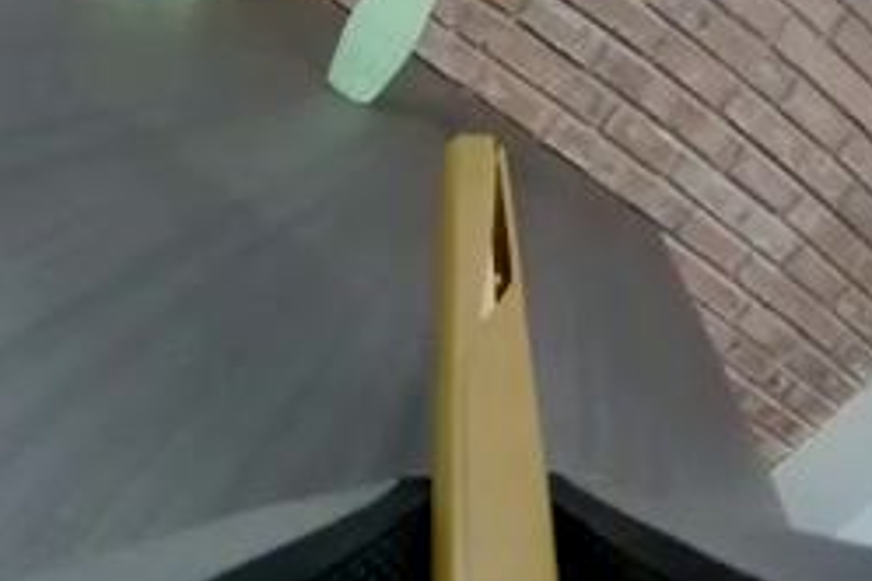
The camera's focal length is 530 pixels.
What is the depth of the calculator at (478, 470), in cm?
10.1
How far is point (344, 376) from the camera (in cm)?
18.9
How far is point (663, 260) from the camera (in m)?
0.62
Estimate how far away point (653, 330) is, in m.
0.41
